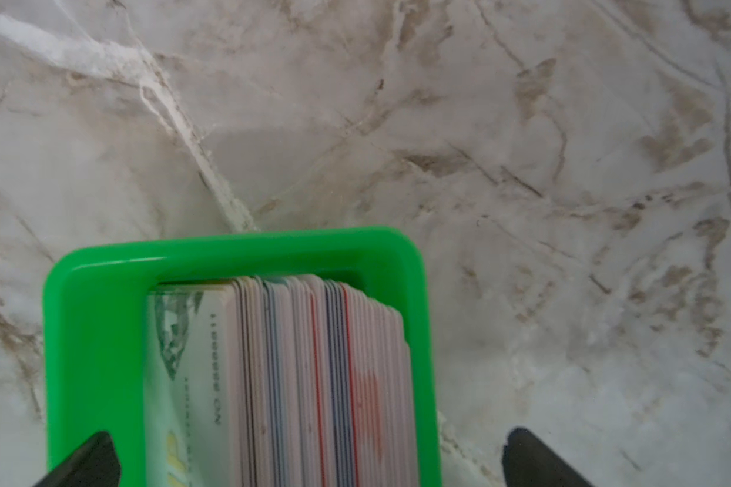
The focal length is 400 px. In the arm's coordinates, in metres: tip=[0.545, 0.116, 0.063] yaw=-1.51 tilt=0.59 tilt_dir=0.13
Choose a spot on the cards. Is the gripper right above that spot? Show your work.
Cards: at (305, 426)
Spot straight below the gripper: (315, 447)
Error right in the picture ≈ -0.003 m
Error up in the picture ≈ 0.005 m
Picture right, in the arm's axes = (cos(yaw), sin(yaw)) = (cos(-1.51), sin(-1.51)) = (0.061, -0.998)
Picture up, in the arm's axes = (-sin(yaw), cos(yaw)) = (0.998, 0.061)
Move = error right · picture right + error up · picture up = -0.003 · (0.061, -0.998) + 0.005 · (0.998, 0.061) = (0.005, 0.003) m
New position = tip + move = (0.545, 0.116) + (0.005, 0.003) = (0.550, 0.119) m
Length of the move = √(0.005² + 0.003²) = 0.006 m
Lined up (within 0.02 m)? 0.006 < 0.02, so yes
